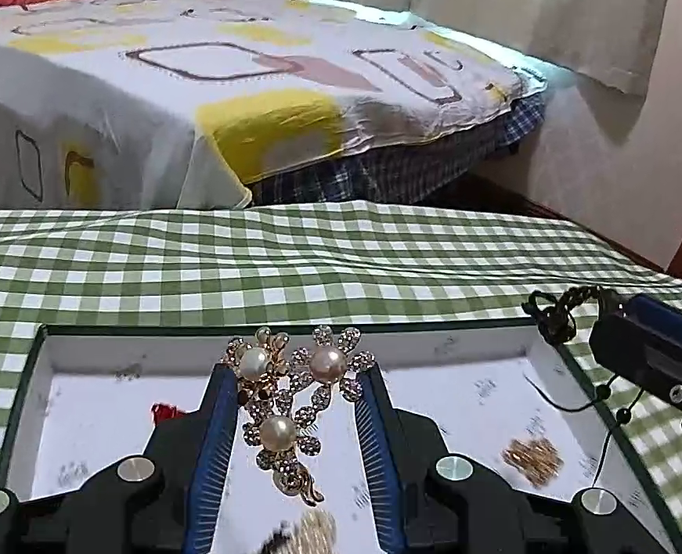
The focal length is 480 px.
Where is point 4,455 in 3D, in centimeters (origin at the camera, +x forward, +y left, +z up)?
(16.6, 14.8, -8.2)

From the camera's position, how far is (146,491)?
7.2 cm

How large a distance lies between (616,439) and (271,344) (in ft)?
0.790

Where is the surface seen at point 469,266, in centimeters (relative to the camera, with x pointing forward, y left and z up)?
(47.4, -12.9, 1.0)

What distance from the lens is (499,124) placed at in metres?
1.277

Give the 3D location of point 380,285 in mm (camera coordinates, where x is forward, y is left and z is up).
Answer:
(365, -30, -6)

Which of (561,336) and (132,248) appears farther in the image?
(132,248)

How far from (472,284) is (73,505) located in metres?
0.369

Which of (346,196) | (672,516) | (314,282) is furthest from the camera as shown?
(346,196)

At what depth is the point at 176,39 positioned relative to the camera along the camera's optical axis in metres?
0.748

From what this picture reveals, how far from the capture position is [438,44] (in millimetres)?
1360

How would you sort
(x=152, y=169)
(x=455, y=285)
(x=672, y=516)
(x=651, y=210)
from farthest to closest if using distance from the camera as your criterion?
(x=651, y=210) > (x=152, y=169) > (x=455, y=285) > (x=672, y=516)

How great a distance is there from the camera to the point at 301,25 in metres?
1.148

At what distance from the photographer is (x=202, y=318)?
31.3 cm

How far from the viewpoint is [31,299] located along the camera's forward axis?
0.290 m

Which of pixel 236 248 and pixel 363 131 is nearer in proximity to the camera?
pixel 236 248

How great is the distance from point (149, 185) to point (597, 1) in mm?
1499

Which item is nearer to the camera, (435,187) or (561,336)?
(561,336)

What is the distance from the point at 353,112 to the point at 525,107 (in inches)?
39.15

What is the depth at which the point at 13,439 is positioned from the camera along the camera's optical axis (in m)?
0.179

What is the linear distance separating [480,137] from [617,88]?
2.071 ft

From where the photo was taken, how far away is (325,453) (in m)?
0.249

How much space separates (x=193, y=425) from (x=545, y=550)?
0.236 ft
